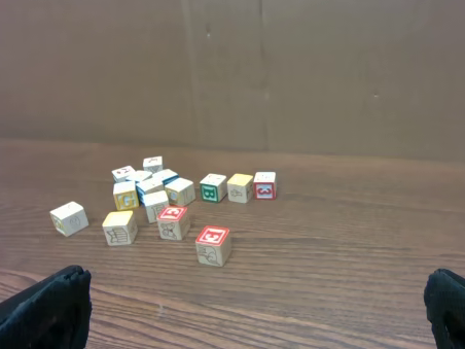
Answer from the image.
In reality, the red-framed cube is 3.8 cm wide.
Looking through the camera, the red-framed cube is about 36.1 cm away.
